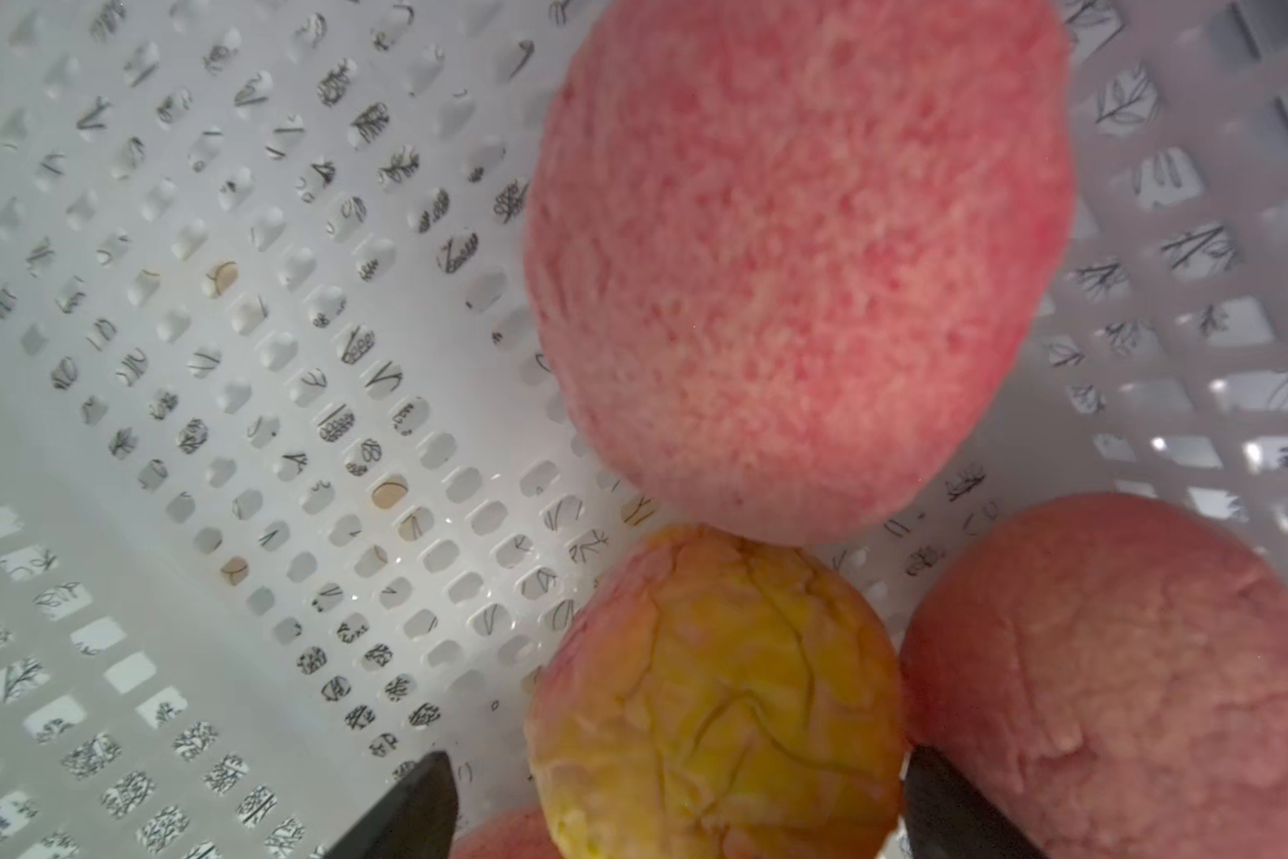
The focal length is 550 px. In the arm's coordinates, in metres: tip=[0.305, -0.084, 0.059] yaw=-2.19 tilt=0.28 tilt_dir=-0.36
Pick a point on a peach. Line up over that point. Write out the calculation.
Peach: pixel (723, 719)
Spot straight below the gripper: (676, 780)
Error right in the image ≈ 0.007 m
Error up in the image ≈ 0.017 m
Image right, in the arm's axes = (cos(yaw), sin(yaw)) = (cos(-2.19), sin(-2.19)) = (-0.580, -0.814)
Image up, in the arm's axes = (-sin(yaw), cos(yaw)) = (0.814, -0.580)
Move = error right · image right + error up · image up = 0.007 · (-0.580, -0.814) + 0.017 · (0.814, -0.580) = (0.010, -0.016) m
New position = tip + move = (0.305, -0.084) + (0.010, -0.016) = (0.315, -0.100) m
Length of the move = √(0.010² + (-0.016)²) = 0.019 m
Lined up before the move (within 0.02 m)? 0.019 < 0.02, so yes
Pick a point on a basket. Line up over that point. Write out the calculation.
Basket: pixel (140, 401)
Spot straight below the gripper: (676, 780)
Error right in the image ≈ -0.136 m
Error up in the image ≈ 0.057 m
Image right, in the arm's axes = (cos(yaw), sin(yaw)) = (cos(-2.19), sin(-2.19)) = (-0.580, -0.814)
Image up, in the arm's axes = (-sin(yaw), cos(yaw)) = (0.814, -0.580)
Move = error right · image right + error up · image up = -0.136 · (-0.580, -0.814) + 0.057 · (0.814, -0.580) = (0.125, 0.078) m
New position = tip + move = (0.305, -0.084) + (0.125, 0.078) = (0.430, -0.006) m
Length of the move = √(0.125² + 0.078²) = 0.147 m
Lined up before the move (within 0.02 m)? 0.147 ≥ 0.02, so no
